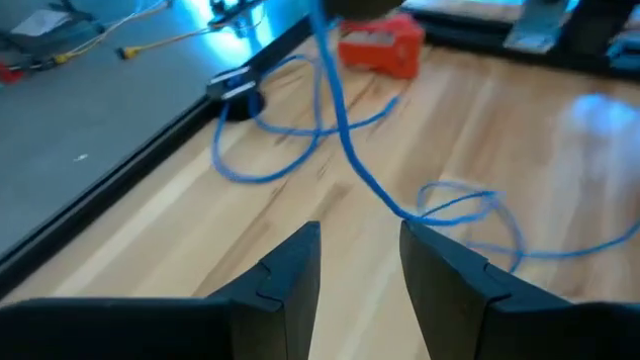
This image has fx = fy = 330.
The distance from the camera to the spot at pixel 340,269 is 26 centimeters.
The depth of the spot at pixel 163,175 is 35 centimeters.
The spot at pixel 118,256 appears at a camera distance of 29 centimeters.
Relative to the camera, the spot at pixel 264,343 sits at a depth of 5 centimeters.
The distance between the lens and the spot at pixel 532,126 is 35 centimeters.
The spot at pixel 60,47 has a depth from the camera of 264 centimeters.
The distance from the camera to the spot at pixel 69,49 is 264 centimeters.
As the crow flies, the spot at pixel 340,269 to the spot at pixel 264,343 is 22 centimeters.
